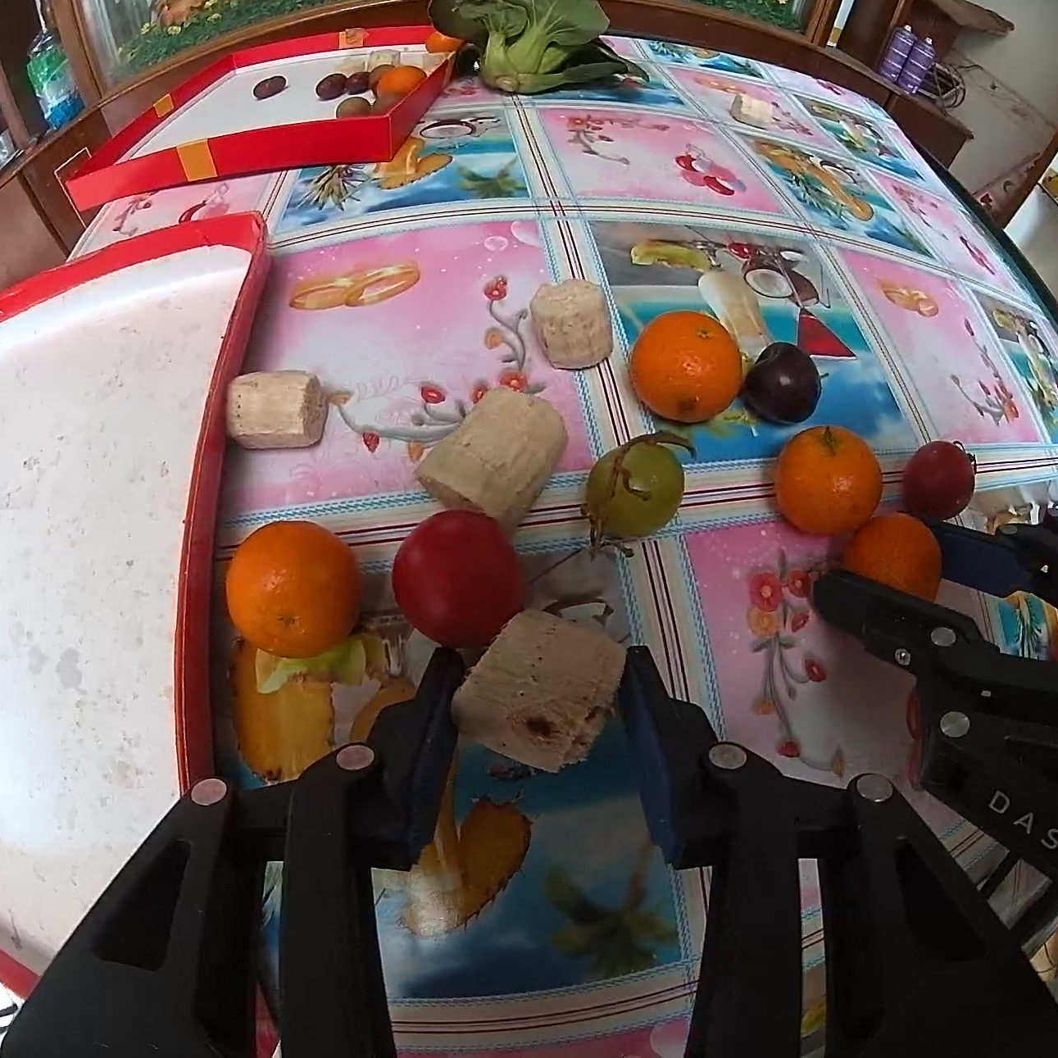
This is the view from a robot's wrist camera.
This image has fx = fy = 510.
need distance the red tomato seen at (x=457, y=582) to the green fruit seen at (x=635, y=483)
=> roughly 0.050 m
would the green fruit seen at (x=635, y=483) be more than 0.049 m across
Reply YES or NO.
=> NO
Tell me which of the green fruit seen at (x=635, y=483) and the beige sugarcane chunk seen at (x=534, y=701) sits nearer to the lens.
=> the beige sugarcane chunk
